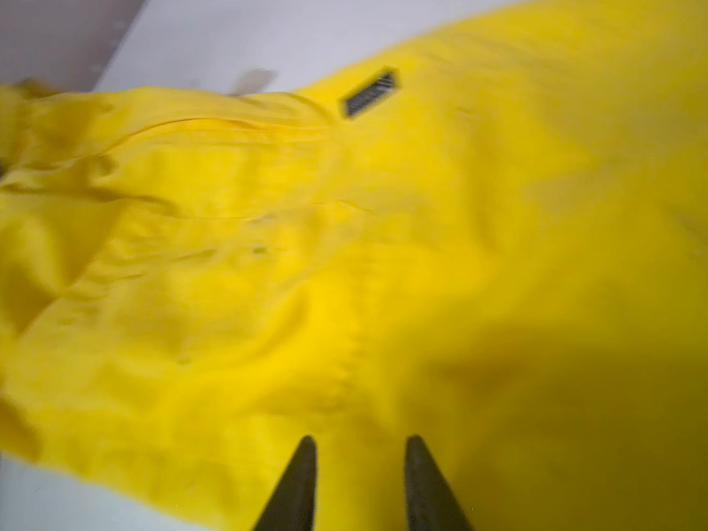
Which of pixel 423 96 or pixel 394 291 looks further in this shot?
pixel 423 96

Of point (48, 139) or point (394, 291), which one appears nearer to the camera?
point (394, 291)

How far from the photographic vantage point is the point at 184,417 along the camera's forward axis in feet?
0.504

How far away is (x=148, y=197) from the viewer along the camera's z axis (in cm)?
20.9

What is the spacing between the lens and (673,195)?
12.1cm

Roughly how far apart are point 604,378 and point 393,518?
93 millimetres

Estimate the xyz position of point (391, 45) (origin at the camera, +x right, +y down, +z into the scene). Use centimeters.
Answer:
(2.7, -14.7, 22.9)

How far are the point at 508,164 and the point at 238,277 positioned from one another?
141mm

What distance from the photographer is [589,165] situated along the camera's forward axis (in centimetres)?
13.4

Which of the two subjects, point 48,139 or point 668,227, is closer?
point 668,227

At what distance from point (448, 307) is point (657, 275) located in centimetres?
7.5

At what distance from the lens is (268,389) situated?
147 millimetres

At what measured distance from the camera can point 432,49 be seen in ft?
0.656

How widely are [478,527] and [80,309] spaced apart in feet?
0.666

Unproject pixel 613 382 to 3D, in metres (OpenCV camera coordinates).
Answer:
(0.093, 0.039, 0.113)

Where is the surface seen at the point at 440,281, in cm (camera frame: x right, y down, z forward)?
(3.8, 0.7, 13.9)

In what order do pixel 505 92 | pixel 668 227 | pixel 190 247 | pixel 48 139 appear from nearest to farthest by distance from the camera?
pixel 668 227
pixel 505 92
pixel 190 247
pixel 48 139

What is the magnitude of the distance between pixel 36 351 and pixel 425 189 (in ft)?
0.664

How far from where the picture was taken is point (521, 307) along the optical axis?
5.01 inches

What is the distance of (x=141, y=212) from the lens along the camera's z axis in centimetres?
20.4

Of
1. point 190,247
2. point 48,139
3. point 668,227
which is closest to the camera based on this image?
point 668,227

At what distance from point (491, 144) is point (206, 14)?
1.340 ft

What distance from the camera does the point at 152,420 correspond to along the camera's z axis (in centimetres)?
15.4
